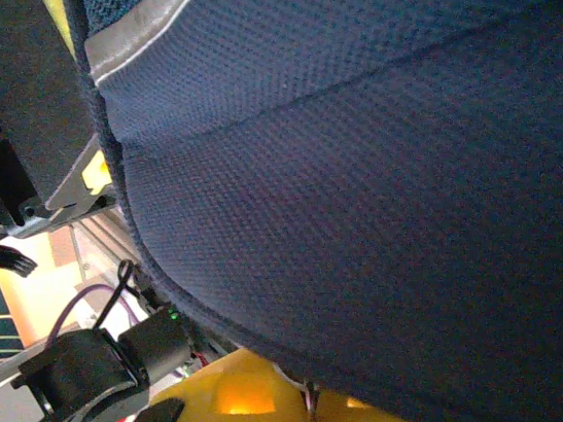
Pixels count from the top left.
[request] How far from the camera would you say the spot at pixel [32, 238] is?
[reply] The spot at pixel [32, 238] sits about 62.1 centimeters away.
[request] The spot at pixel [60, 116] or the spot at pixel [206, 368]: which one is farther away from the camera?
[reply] The spot at pixel [60, 116] is the more distant one.
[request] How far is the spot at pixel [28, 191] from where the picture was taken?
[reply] 13.3 centimeters from the camera.
